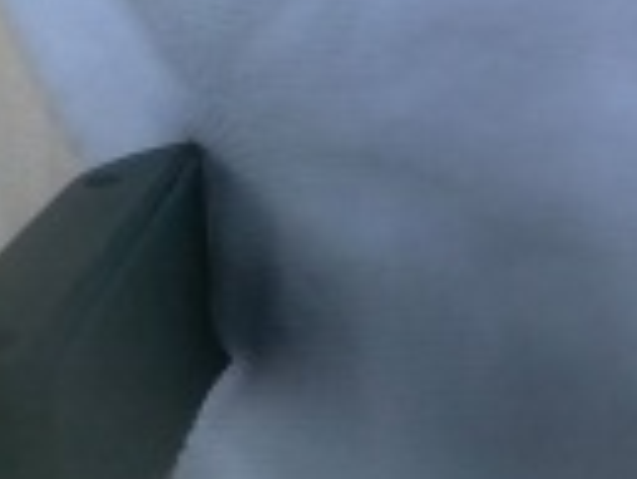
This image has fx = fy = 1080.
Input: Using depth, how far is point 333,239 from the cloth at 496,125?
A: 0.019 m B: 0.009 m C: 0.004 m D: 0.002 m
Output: A: 0.019 m
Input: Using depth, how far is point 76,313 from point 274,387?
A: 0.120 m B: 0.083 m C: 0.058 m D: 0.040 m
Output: D: 0.040 m
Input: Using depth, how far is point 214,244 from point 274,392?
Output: 0.017 m
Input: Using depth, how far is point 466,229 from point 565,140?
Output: 0.012 m
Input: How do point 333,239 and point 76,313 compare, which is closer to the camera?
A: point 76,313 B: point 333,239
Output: A: point 76,313
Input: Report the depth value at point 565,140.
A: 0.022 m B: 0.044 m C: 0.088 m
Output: C: 0.088 m
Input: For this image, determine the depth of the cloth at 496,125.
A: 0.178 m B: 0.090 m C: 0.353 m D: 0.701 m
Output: B: 0.090 m
